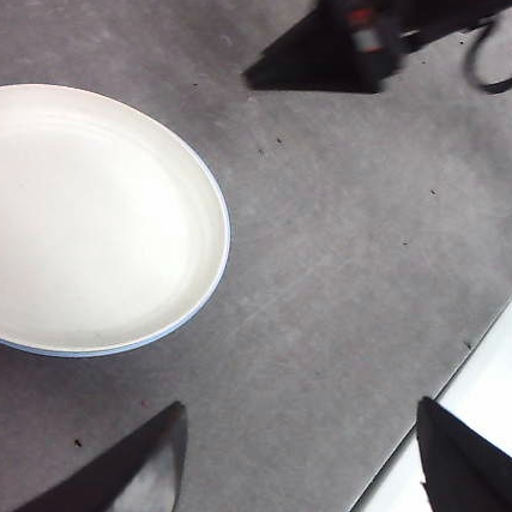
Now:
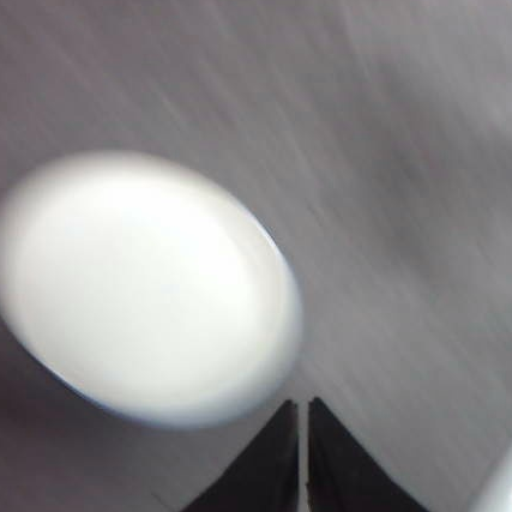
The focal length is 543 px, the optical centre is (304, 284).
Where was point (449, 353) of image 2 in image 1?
[393, 292]
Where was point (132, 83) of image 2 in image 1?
out of view
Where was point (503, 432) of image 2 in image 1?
[443, 370]
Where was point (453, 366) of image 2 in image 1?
[397, 305]
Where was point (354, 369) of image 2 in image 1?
[296, 309]
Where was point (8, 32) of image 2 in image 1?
out of view
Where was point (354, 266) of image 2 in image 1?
[297, 201]
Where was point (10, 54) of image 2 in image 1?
out of view
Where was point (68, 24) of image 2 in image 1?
out of view
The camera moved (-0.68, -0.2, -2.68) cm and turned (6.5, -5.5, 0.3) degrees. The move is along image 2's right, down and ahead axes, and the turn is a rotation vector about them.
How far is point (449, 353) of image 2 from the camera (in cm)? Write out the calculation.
In image 1: (393, 292)
Lens distortion: small
Corrected for the turn = (393, 292) rotated by (-6.5, 5.5, -0.3) degrees = (449, 354)
Parallax in y = 354 - 353 = 1 px, too small to triangulate
Estimated depth ≈ 48.8 cm
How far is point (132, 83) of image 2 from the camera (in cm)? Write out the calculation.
In image 1: out of view, so can't triangulate
Estimated depth ≈ 53.4 cm
